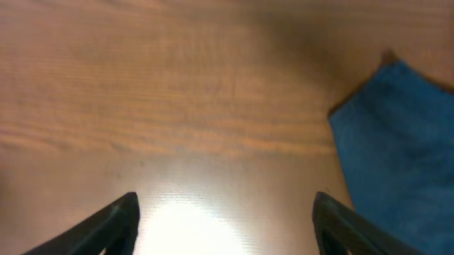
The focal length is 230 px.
the garment at (393,122) distance from viewpoint	0.320 m
the garment at (393,122) side-to-side offset	right by 0.235 m
